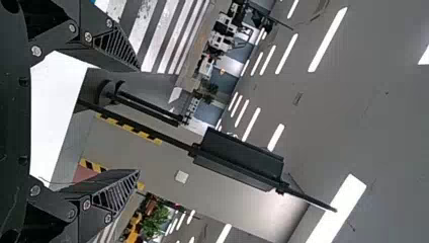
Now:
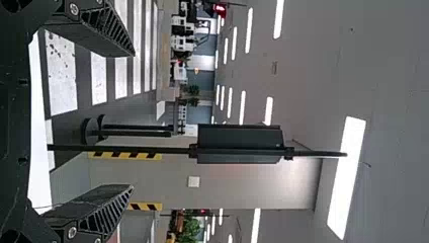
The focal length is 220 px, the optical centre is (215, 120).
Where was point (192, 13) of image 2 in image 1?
[239, 17]
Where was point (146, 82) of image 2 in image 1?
[172, 65]
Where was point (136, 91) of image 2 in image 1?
[160, 70]
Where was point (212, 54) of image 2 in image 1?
[243, 61]
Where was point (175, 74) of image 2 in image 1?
[201, 67]
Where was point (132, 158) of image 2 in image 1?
[133, 132]
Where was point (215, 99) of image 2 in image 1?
[228, 104]
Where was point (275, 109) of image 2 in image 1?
[283, 139]
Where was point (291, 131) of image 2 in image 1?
[290, 165]
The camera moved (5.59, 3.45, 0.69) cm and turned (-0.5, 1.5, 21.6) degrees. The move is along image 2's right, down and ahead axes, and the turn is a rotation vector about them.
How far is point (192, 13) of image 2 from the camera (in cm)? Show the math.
In image 1: (239, 17)
Lens distortion: small
With the camera's turn undone = (239, 17) rotated by (0.5, -1.5, -21.6) degrees = (193, 14)
Shift in x = 193 - 192 = 1 px, too small to triangulate
Estimated depth ≈ 836.4 cm
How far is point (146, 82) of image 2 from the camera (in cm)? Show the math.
In image 1: (172, 65)
Lens distortion: small
With the camera's turn undone = (172, 65) rotated by (0.5, -1.5, -21.6) degrees = (148, 84)
Shift in x = 148 - 146 = 2 px, too small to triangulate
Estimated depth ≈ 487.1 cm
